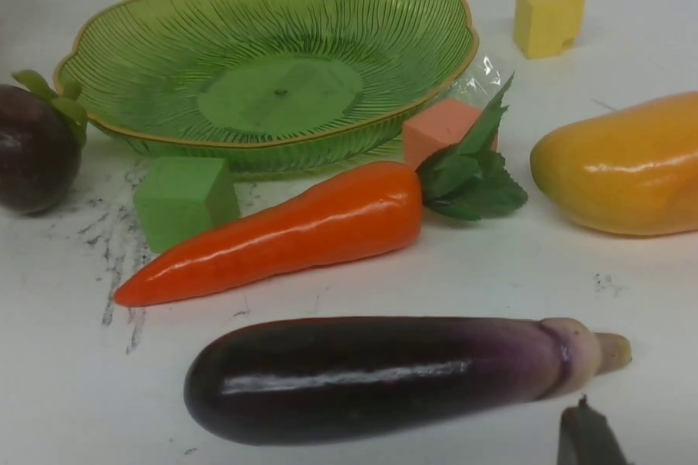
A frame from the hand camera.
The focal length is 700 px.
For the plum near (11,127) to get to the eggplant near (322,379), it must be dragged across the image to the right.
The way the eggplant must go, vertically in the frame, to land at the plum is up.
